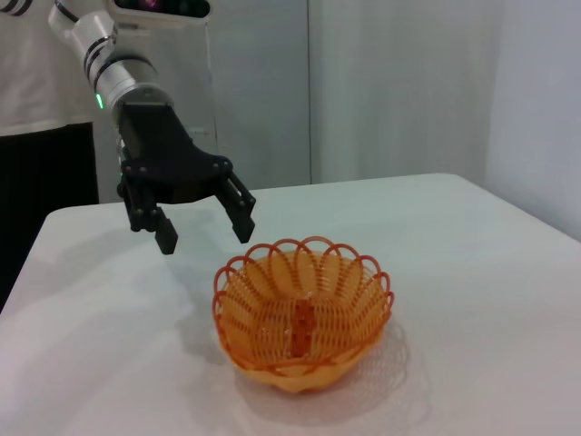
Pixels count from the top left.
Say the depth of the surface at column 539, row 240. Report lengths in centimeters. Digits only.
65.7
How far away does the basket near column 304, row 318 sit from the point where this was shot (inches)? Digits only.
18.6
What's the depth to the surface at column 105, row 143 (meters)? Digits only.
1.980
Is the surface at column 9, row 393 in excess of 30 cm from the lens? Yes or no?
yes
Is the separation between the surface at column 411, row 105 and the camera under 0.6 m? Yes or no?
no
